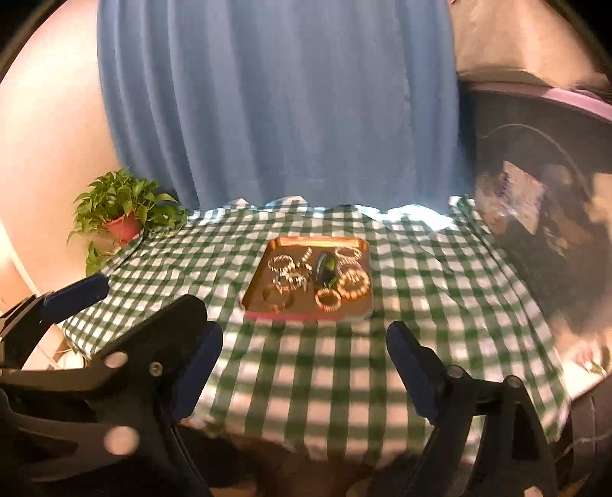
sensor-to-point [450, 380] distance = 0.067 m.
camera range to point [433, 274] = 0.464 m.
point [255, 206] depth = 0.819 m.
